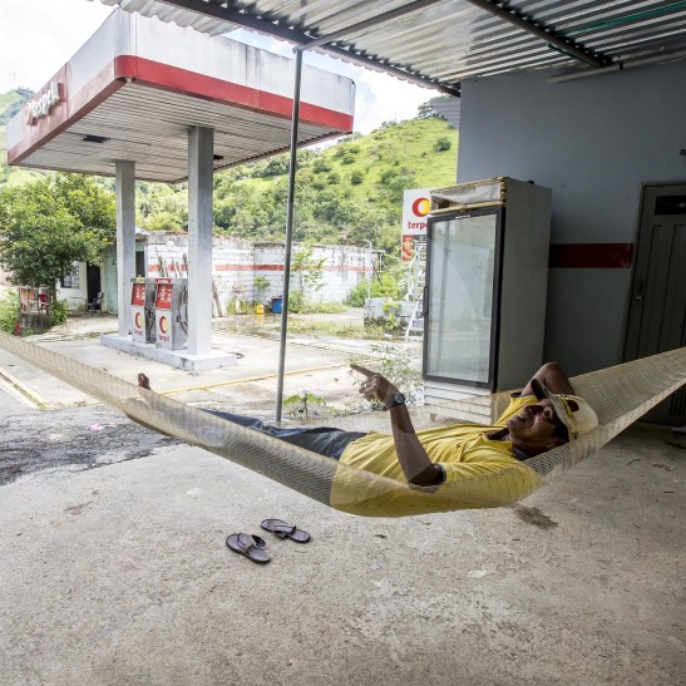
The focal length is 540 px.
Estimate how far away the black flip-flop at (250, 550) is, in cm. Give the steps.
Edge pixels: (226, 537), (270, 559)
Physical span ≈ 18.4 cm
Apparent span = √((270 - 226)² + (559 - 537)²) = 49 px
Distance = focal length · physical span / apparent span = 540 · 18.4 / 49 = 202.8 cm
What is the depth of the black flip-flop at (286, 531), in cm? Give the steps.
Edge pixels: (261, 521), (310, 541)
Physical span ≈ 20.7 cm
Apparent span = √((310 - 261)² + (541 - 521)²) = 53 px
Distance = focal length · physical span / apparent span = 540 · 20.7 / 53 = 210.9 cm
